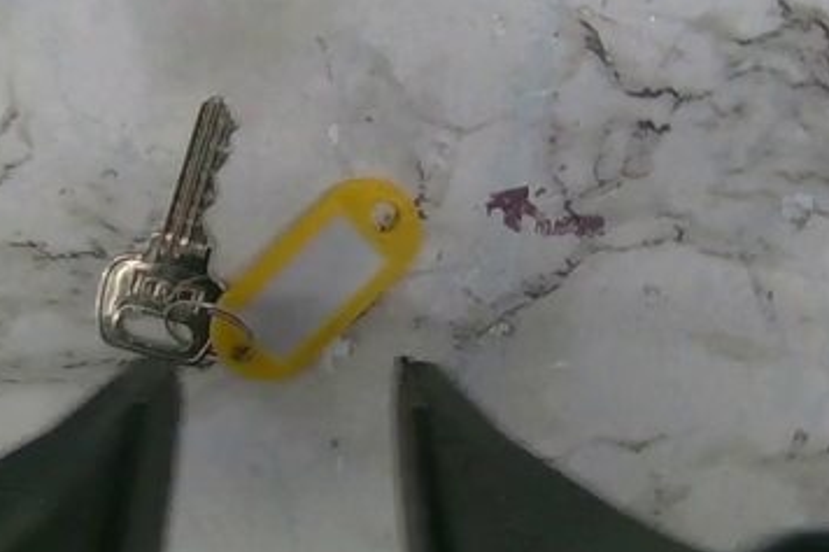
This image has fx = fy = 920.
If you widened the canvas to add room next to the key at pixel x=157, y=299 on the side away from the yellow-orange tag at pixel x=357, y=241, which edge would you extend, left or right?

left

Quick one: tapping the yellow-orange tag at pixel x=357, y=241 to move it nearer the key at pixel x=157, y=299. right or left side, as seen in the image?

right

